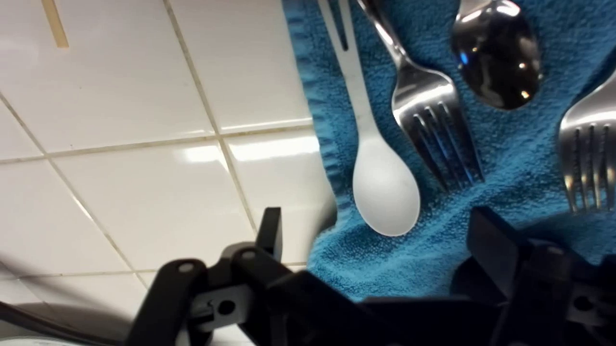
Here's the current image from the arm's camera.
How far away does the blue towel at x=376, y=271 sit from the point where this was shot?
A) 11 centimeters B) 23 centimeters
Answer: B
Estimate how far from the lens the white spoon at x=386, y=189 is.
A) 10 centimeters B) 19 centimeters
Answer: B
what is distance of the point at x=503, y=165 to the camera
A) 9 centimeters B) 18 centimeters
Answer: B
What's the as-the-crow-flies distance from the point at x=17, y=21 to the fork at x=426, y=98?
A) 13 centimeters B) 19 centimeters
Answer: B
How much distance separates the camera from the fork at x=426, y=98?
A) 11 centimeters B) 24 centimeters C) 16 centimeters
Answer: C
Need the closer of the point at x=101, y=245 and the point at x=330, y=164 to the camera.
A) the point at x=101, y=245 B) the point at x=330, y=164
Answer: B
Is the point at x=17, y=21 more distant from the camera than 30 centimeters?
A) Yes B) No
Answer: B
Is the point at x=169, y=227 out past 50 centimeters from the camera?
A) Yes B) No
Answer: B
